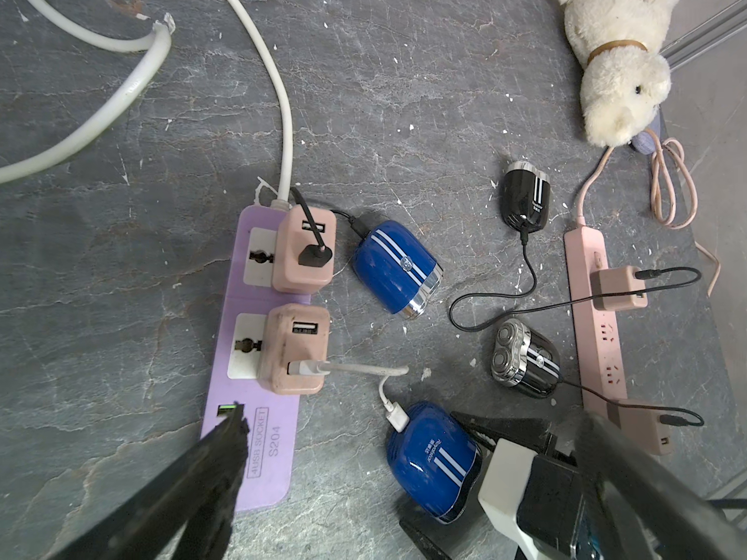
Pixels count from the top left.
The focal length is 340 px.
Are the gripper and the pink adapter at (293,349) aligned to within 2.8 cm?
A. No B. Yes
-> A. No
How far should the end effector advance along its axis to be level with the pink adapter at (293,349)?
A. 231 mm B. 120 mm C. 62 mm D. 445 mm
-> C. 62 mm
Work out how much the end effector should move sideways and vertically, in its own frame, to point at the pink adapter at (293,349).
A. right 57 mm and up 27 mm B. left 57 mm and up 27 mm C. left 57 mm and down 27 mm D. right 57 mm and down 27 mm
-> C. left 57 mm and down 27 mm
